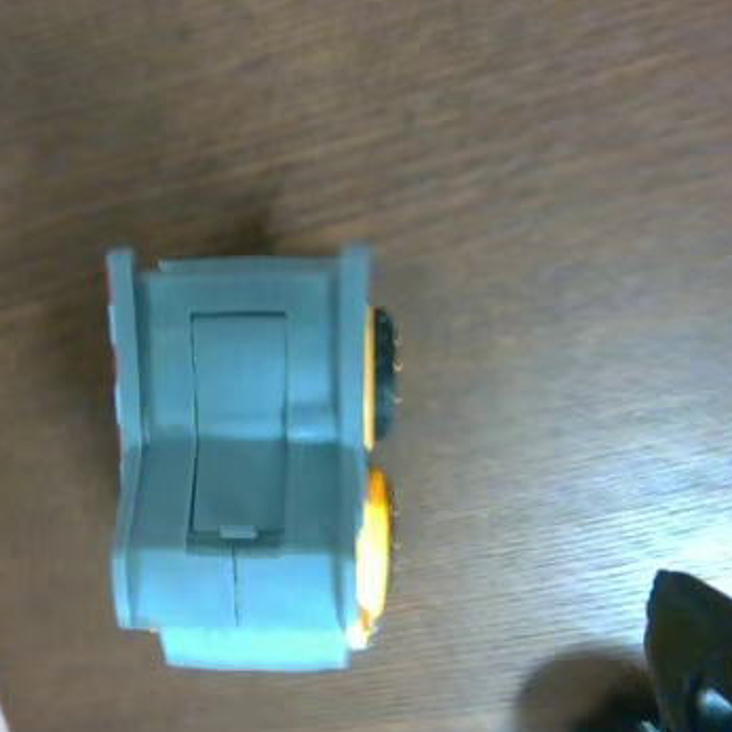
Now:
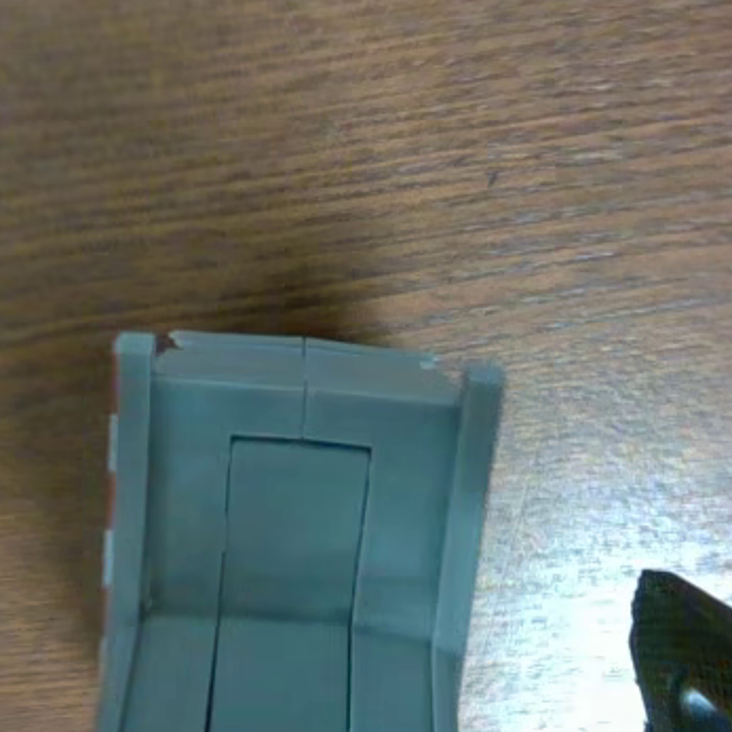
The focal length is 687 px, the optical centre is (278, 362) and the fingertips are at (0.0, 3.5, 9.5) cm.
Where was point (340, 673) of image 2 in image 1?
[279, 470]
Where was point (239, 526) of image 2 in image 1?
[203, 377]
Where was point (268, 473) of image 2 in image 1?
[219, 338]
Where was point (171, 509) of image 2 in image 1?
[156, 367]
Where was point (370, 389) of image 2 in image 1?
[282, 273]
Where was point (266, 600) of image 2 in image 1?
[228, 427]
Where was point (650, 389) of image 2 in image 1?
[556, 279]
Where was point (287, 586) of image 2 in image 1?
[240, 415]
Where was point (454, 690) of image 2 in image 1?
[359, 477]
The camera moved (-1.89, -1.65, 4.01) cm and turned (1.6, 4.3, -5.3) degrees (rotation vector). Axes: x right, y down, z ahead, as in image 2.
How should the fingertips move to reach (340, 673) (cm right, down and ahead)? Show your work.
In image 1: (279, 470)
Lens distortion: small
With the camera's turn undone = (279, 470) rotated by (-1.6, -4.3, 5.3) degrees = (216, 487)
Disparity in y = 487 - 673 = -186 px
Pixels from centre = 487 - 362 = 125 px
Depth = (focal length * move down - pixels from centre * move ahead) / disparity = (687 * (-1.65) - 125 * 4.01) / (-186) = (-1133.55 - 501.25) / (-186) = -1634.8 / (-186) = 8.8 cm
Right of the camera = (x - centre x) * depth / focal length = (340 - 278) * 8.8 / 687 = 0.8 cm
Down from the camera = (y - centre y) * depth / focal length = (673 - 362) * 8.8 / 687 = 4.0 cm
From the fingertips = (right, down, depth) - fingertips = (0.8, 4.0, 8.8) - (0.0, 3.5, 9.5) = (0.8, 0.5, -0.7) cm
Between the fingers? yes
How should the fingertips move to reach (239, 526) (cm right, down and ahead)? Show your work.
In image 1: (203, 377)
Lens distortion: small
With the camera's turn undone = (203, 377) rotated by (-1.6, -4.3, 5.3) degrees = (148, 387)
Disparity in y = 387 - 526 = -139 px
Pixels from centre = 387 - 362 = 25 px
Depth = (focal length * move down - pixels from centre * move ahead) / disparity = (687 * (-1.65) - 25 * 4.01) / (-139) = (-1133.55 - 100.25) / (-139) = -1233.8 / (-139) = 8.9 cm
Right of the camera = (x - centre x) * depth / focal length = (239 - 278) * 8.9 / 687 = -0.5 cm
Down from the camera = (y - centre y) * depth / focal length = (526 - 362) * 8.9 / 687 = 2.1 cm
From the fingertips = (right, down, depth) - fingertips = (-0.5, 2.1, 8.9) - (0.0, 3.5, 9.5) = (-0.5, -1.4, -0.6) cm
Between the fingers? maybe
